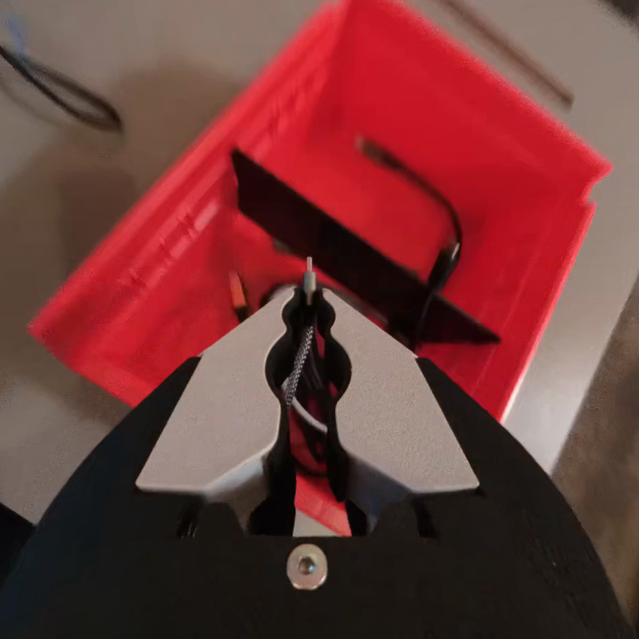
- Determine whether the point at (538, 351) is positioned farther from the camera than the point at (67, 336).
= yes
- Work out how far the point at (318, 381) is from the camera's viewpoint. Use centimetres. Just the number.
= 24
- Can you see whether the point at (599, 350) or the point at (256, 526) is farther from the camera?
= point at (599, 350)
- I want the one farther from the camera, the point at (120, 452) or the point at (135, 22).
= point at (135, 22)
